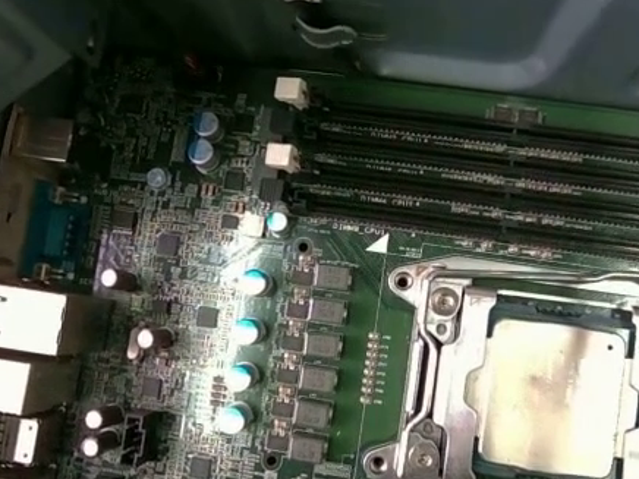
Question: Please tell me the depth of the green motherboard located at (x=358, y=397) as seen from the camera. Give it in cm.
Answer: About 17.4 centimetres.

Question: Which one is closer up, point (x=201, y=107) or point (x=628, y=469)?
Answer: That's point (x=628, y=469).

Question: What's the distance to point (x=267, y=202) from the camera position in cm?
Answer: Roughly 17.8 centimetres.

Question: So how far away from us is point (x=282, y=305) in this picture in cm?
Answer: Roughly 18.0 centimetres.

Question: What depth would a depth sensor at the camera report for point (x=638, y=390) in cm?
Answer: 16.0 centimetres from the camera.

Question: Next, the distance between the green motherboard located at (x=358, y=397) and point (x=337, y=364). Give it in cm.
Answer: Roughly 1.2 centimetres in a straight line.

Question: From the viewpoint of this shot, is point (x=337, y=364) under 10 centimetres away?
Answer: Nope

Question: Length of the straight line joining point (x=638, y=390) and point (x=267, y=202) in cm?
Answer: It's about 12.1 centimetres.

